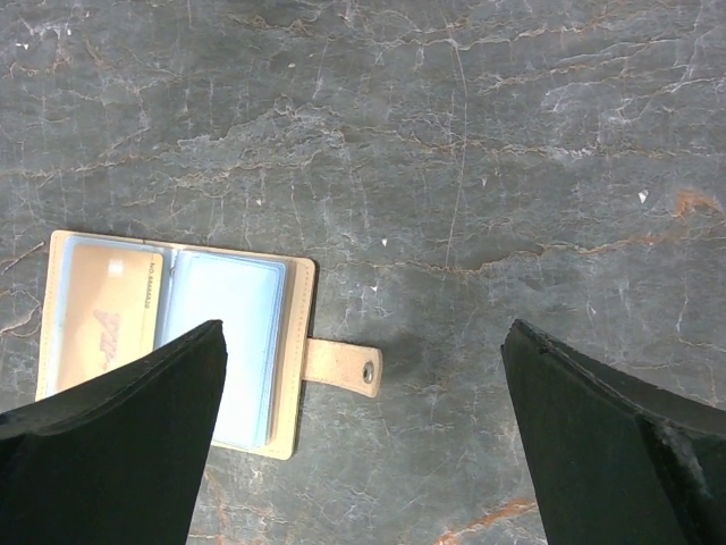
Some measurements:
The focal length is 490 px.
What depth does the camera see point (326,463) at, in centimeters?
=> 25.0 centimeters.
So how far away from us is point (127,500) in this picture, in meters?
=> 0.088 meters.
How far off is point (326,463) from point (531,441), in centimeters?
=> 15.1 centimeters.
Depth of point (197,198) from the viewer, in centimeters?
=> 27.3 centimeters.
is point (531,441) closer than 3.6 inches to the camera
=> No.
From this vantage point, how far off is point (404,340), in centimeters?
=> 24.5 centimeters.
